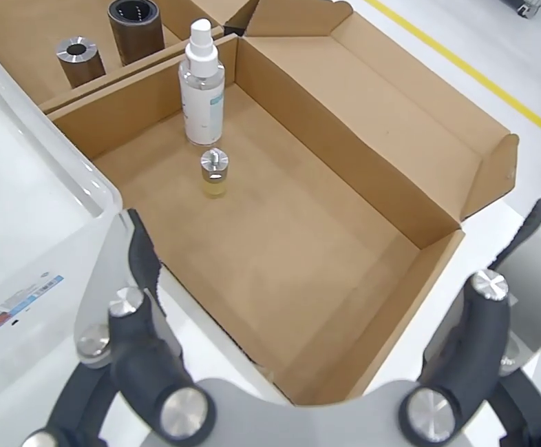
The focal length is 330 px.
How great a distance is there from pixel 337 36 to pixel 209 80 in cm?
30.5

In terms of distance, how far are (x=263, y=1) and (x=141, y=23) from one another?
0.133 meters

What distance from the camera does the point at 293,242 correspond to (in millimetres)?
345

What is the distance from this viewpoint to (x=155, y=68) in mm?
326

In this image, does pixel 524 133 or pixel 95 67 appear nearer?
pixel 95 67

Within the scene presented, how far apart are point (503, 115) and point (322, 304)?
5.713ft

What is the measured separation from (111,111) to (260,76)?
161mm

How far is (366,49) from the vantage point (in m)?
0.481

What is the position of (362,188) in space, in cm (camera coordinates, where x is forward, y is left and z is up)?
(37.3, -10.4, 4.0)

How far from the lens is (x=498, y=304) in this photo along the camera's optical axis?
0.075m

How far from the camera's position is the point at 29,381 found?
27.9 cm

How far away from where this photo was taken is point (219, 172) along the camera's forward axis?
319 millimetres

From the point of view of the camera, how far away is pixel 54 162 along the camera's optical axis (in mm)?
344

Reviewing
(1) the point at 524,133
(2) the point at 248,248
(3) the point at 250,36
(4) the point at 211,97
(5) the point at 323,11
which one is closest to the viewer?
(4) the point at 211,97

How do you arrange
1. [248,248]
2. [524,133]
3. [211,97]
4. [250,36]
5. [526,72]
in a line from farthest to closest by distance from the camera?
[526,72]
[524,133]
[250,36]
[248,248]
[211,97]

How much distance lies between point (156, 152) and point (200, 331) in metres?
0.189

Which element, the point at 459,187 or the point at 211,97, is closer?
the point at 211,97

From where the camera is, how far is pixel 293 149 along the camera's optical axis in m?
0.391

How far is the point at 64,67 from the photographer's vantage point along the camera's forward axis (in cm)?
34.3

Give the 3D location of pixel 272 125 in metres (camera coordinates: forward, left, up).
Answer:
(0.401, 0.000, 0.120)

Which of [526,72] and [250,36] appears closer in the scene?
[250,36]

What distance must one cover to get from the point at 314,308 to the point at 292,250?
6.1 cm

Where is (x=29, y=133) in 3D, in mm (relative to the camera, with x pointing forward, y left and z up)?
(351, 241, 90)
